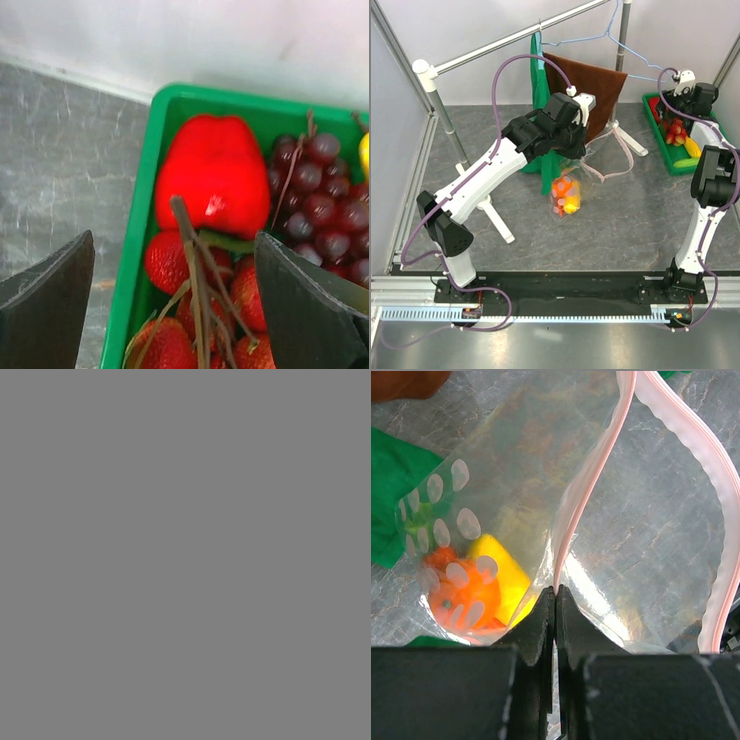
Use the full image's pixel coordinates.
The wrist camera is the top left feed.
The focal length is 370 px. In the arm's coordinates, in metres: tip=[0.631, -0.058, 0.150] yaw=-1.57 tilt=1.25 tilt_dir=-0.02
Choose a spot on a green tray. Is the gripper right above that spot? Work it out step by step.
Green tray: at (131, 268)
Where the gripper would land: (166, 272)
Gap right in the image ~ -0.020 m
Gap up in the image ~ 0.004 m
Image right, in the arm's axes = (cos(yaw), sin(yaw)) = (cos(-1.57), sin(-1.57)) = (0.001, -1.000)
Image up, in the arm's axes = (-sin(yaw), cos(yaw)) = (1.000, 0.001)
Move = gap right * image right + gap up * image up = -0.020 * (0.001, -1.000) + 0.004 * (1.000, 0.001) = (0.004, 0.020) m
Target = tip + move = (0.631, -0.058) + (0.004, 0.020) = (0.635, -0.038) m
Length of the move = sqrt(0.004**2 + 0.020**2) = 0.02040 m
Lined up (within 0.02 m)? 0.02040 >= 0.02, so no
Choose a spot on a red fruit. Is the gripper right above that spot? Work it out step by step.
Red fruit: at (213, 179)
Where the gripper would land: (166, 272)
Gap right in the image ~ 0.027 m
Gap up in the image ~ 0.055 m
Image right, in the arm's axes = (cos(yaw), sin(yaw)) = (cos(-1.57), sin(-1.57)) = (0.001, -1.000)
Image up, in the arm's axes = (-sin(yaw), cos(yaw)) = (1.000, 0.001)
Move = gap right * image right + gap up * image up = 0.027 * (0.001, -1.000) + 0.055 * (1.000, 0.001) = (0.055, -0.027) m
Target = tip + move = (0.631, -0.058) + (0.055, -0.027) = (0.686, -0.085) m
Length of the move = sqrt(0.055**2 + (-0.027)**2) = 0.061 m
Lined up (within 0.02 m)? 0.061 >= 0.02, so no
